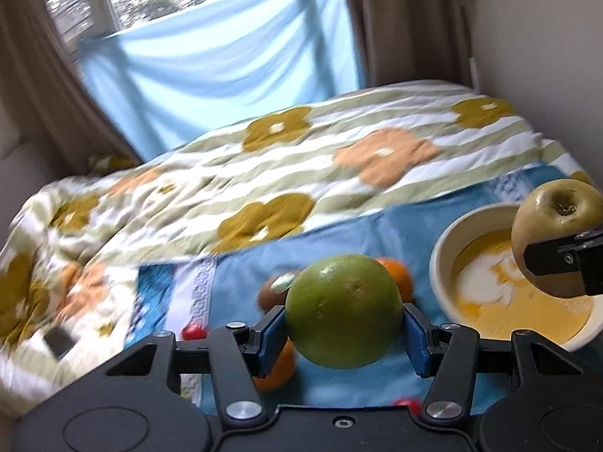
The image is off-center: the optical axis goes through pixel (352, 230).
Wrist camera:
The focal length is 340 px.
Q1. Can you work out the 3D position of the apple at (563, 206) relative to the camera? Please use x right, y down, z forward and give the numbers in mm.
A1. [122, -16, 161]

